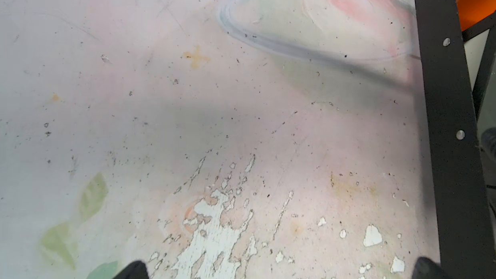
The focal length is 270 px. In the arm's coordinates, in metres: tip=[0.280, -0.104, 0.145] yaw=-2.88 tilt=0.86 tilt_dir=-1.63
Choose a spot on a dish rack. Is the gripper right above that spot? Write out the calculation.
Dish rack: pixel (467, 182)
Spot straight below the gripper: (222, 233)
Gap right in the picture ≈ 0.200 m
Gap up in the picture ≈ 0.036 m
Picture right, in the arm's axes = (cos(yaw), sin(yaw)) = (cos(-2.88), sin(-2.88)) = (-0.966, -0.259)
Picture up, in the arm's axes = (-sin(yaw), cos(yaw)) = (0.259, -0.966)
Move = gap right · picture right + gap up · picture up = 0.200 · (-0.966, -0.259) + 0.036 · (0.259, -0.966) = (-0.184, -0.087) m
Target = tip + move = (0.280, -0.104) + (-0.184, -0.087) = (0.096, -0.191) m
Length of the move = √((-0.184)² + (-0.087)²) = 0.204 m
Lined up (within 0.02 m)? 0.204 ≥ 0.02, so no
